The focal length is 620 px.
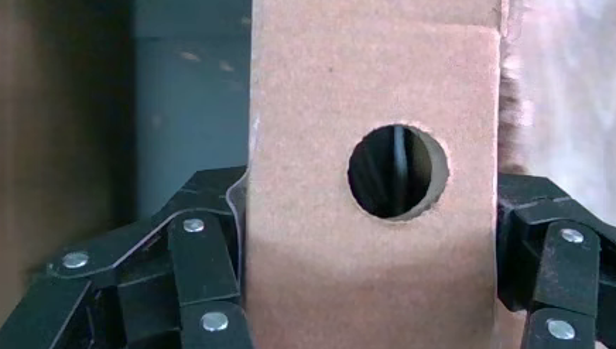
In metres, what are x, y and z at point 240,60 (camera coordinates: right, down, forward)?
(-0.055, -0.095, 0.506)

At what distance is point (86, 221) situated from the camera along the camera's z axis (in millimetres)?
534

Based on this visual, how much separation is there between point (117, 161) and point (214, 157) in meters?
0.115

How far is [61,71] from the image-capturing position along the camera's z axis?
18.94 inches

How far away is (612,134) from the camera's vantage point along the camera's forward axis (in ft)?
3.280

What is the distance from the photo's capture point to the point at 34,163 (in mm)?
448

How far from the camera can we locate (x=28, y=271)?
17.55 inches

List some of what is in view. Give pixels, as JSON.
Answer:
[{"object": "box", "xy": [379, 0]}]

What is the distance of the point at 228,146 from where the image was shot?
517 millimetres

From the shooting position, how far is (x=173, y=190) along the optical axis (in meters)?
0.524

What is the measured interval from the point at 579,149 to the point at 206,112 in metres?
0.722

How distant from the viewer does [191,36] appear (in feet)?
1.592

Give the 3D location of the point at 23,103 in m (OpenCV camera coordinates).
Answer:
(-0.198, -0.050, 0.431)
